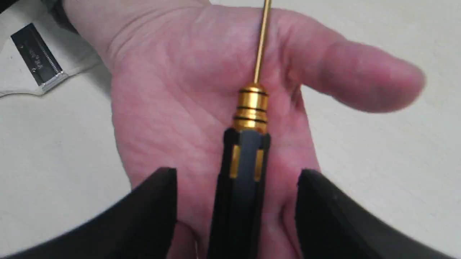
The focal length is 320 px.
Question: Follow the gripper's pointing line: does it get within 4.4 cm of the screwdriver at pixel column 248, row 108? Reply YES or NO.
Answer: YES

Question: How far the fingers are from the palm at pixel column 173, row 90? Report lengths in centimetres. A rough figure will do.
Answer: 5 cm

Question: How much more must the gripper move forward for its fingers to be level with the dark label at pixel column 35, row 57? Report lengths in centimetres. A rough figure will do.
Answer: 25 cm

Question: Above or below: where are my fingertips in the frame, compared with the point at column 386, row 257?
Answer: above

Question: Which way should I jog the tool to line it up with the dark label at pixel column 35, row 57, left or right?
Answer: left

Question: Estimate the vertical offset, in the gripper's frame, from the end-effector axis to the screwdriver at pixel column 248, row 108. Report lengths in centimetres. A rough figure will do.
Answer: 3 cm up

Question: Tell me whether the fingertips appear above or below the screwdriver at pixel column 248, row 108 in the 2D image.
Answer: below

